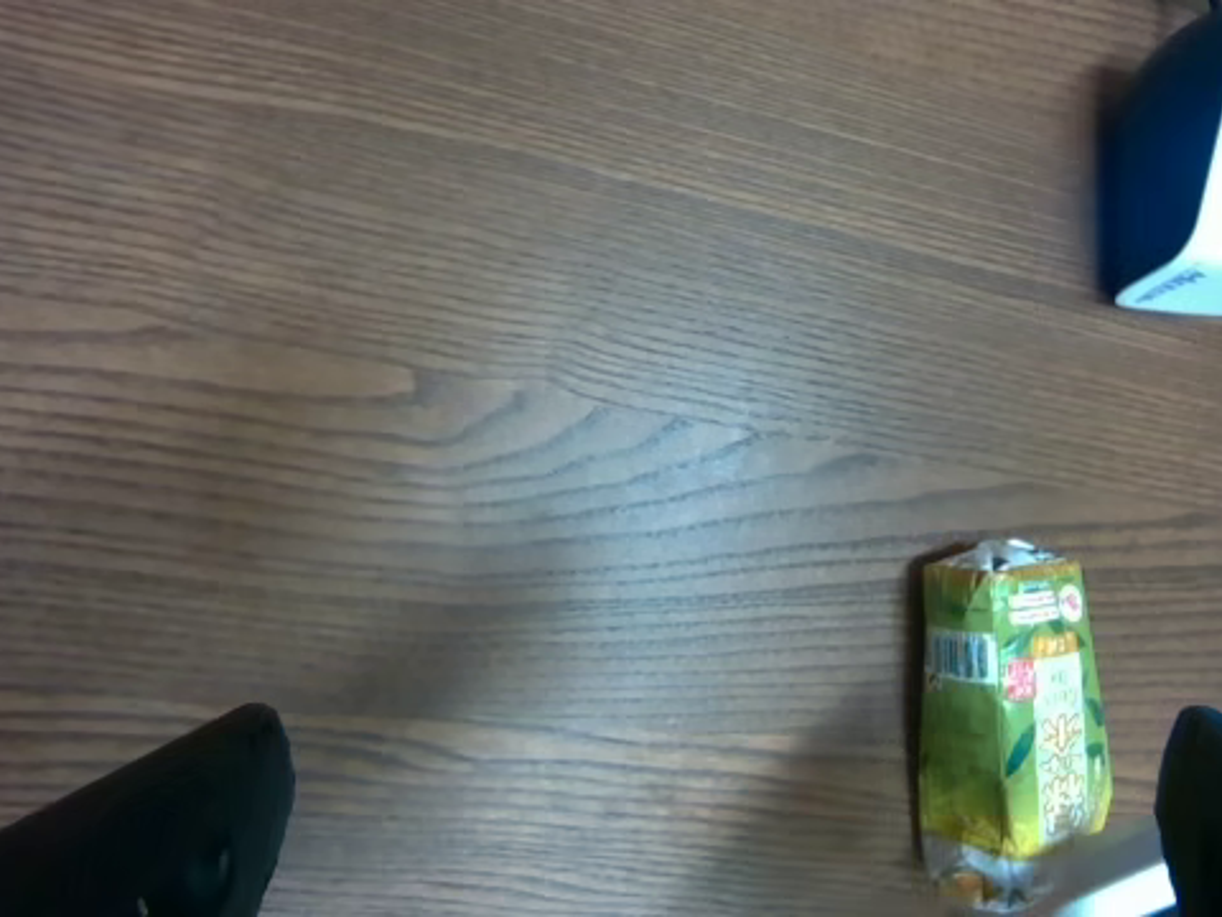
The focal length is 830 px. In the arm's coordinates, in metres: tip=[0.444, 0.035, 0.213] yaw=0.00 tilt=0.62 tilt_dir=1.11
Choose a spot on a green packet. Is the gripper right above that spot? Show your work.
Green packet: pixel (1017, 785)
Spot straight below the gripper: (529, 601)
Offset right in the image ~ 0.176 m
Offset up in the image ~ -0.068 m
Image right, in the arm's axes = (cos(yaw), sin(yaw)) = (cos(0.00), sin(0.00)) = (1.000, 0.000)
Image up, in the arm's axes = (-sin(yaw), cos(yaw)) = (0.000, 1.000)
Move = offset right * image right + offset up * image up = 0.176 * (1.000, 0.000) + (-0.068) * (0.000, 1.000) = (0.176, -0.068) m
Goal = tip + move = (0.444, 0.035) + (0.176, -0.068) = (0.620, -0.033) m
Distance to move = sqrt(0.176**2 + (-0.068)**2) = 0.189 m
Lined up (within 0.02 m)? 0.189 >= 0.02, so no
